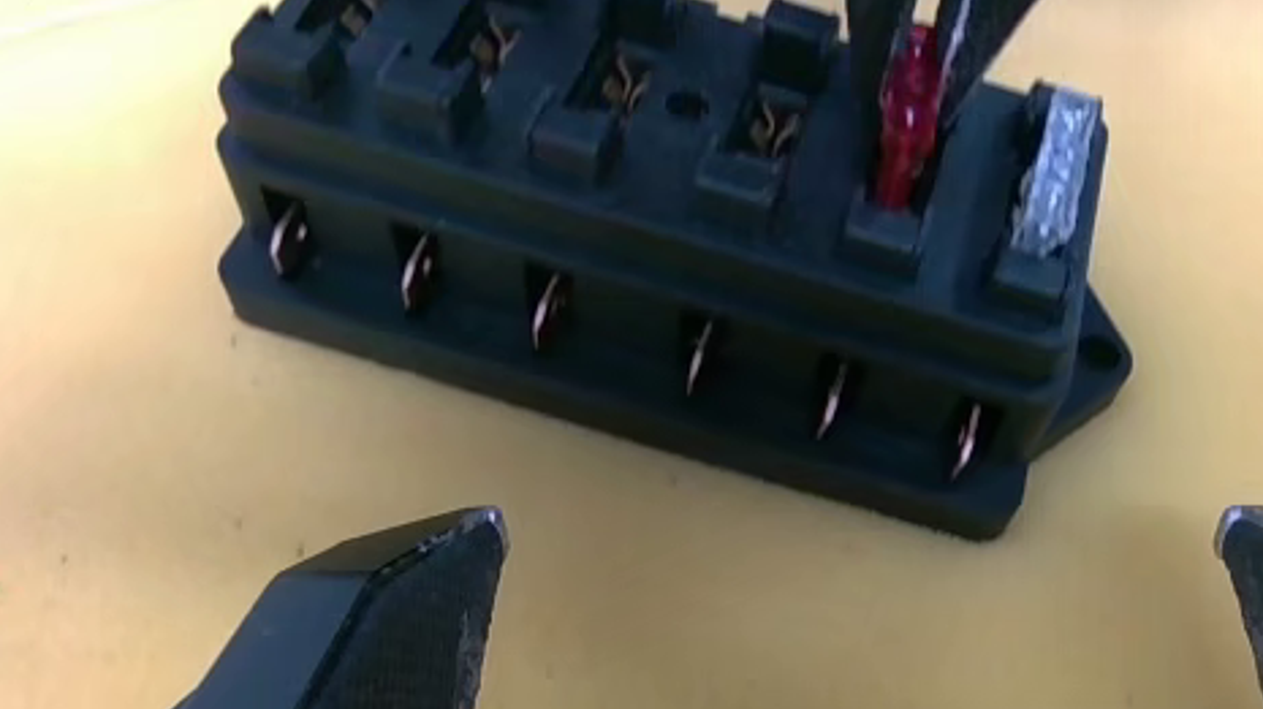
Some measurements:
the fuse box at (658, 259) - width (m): 0.045
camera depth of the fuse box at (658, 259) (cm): 10.2
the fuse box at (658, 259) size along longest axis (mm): 98
